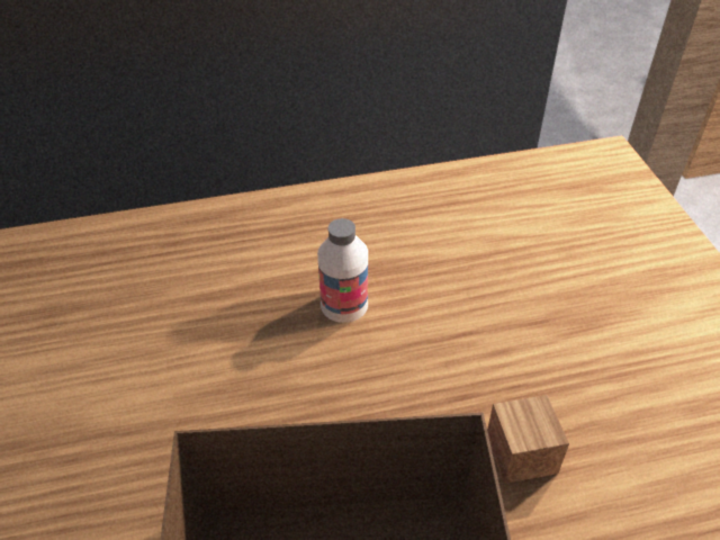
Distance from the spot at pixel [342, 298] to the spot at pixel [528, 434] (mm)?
260
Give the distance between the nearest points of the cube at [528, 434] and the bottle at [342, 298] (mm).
206
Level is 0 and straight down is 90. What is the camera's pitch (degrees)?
46
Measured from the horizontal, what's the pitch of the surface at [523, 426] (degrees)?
0
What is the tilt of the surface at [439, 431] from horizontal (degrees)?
90
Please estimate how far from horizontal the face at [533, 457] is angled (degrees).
90
